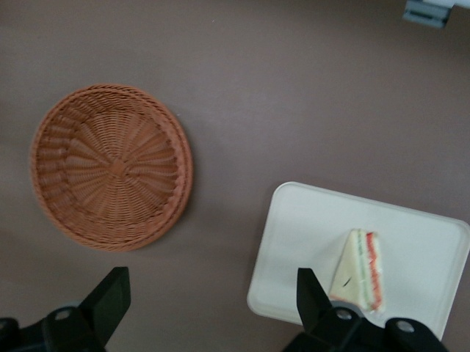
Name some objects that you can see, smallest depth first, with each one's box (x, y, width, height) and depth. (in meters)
1. brown wicker basket: [31, 84, 161, 168], 0.533 m
2. white tray: [247, 182, 223, 156], 0.534 m

